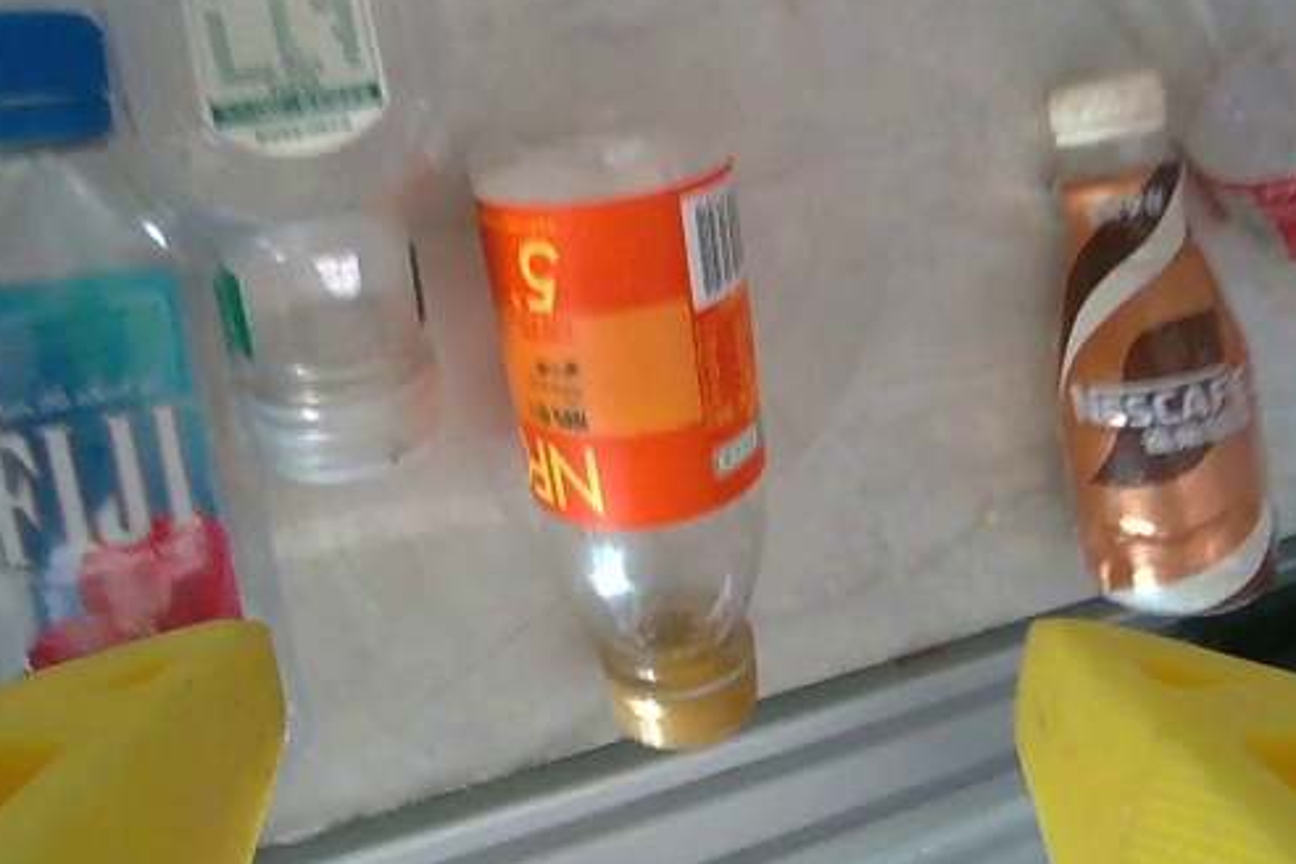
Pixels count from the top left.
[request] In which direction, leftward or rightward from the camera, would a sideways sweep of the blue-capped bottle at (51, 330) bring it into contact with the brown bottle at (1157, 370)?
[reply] rightward
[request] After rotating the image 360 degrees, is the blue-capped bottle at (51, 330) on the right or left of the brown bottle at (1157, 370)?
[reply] left
